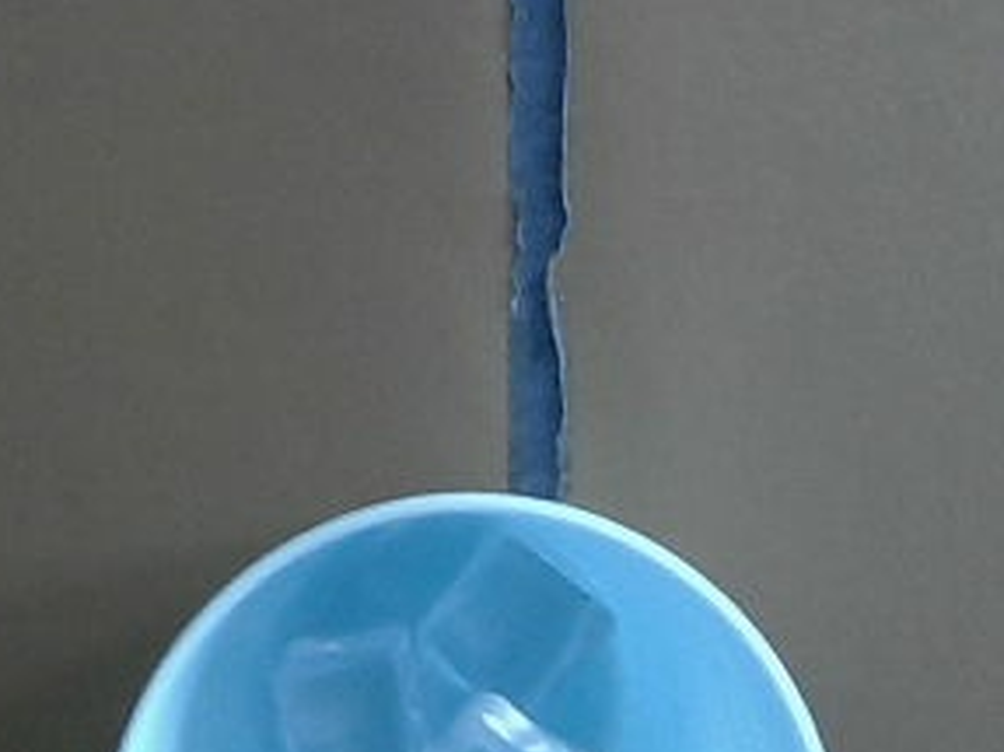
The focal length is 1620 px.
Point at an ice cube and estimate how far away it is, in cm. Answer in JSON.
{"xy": [348, 722], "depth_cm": 24.4}
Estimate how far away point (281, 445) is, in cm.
25.3
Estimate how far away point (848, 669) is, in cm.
25.2
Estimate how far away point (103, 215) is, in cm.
25.6
